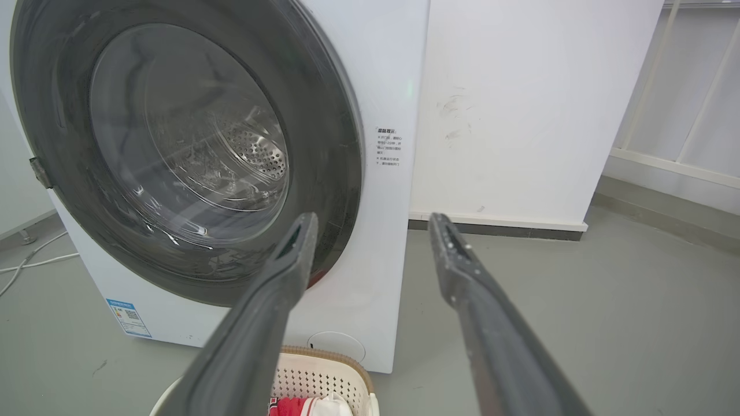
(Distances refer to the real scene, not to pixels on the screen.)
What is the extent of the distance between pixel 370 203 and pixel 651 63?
4.220 feet

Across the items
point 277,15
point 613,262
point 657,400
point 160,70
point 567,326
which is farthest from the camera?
point 613,262

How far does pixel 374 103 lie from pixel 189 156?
1.069ft

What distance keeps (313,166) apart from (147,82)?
281 millimetres

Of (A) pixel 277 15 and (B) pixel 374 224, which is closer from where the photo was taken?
(A) pixel 277 15

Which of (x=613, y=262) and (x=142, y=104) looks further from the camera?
(x=613, y=262)

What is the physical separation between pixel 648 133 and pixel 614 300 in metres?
0.747

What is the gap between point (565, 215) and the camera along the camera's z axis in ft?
3.222

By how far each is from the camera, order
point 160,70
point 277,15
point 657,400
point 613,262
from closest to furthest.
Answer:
point 277,15 < point 160,70 < point 657,400 < point 613,262

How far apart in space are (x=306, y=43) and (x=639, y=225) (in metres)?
1.494

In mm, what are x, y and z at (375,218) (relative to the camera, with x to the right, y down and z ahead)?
(11, 19, 412)

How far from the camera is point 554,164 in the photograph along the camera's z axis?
0.910 m

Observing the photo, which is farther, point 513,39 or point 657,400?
point 513,39

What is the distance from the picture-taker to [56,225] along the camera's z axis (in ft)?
3.684

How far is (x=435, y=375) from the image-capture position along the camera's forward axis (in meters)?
0.612

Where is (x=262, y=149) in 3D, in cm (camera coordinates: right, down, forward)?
(-15.9, -8.5, 43.0)

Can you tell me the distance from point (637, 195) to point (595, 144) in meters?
0.567

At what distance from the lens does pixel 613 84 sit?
2.539 feet

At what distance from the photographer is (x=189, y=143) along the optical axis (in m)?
0.448

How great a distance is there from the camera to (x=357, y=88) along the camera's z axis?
33.1 cm

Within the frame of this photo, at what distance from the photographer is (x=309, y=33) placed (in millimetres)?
271

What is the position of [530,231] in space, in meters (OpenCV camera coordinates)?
(0.601, 0.095, 1.042)

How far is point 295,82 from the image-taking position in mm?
298
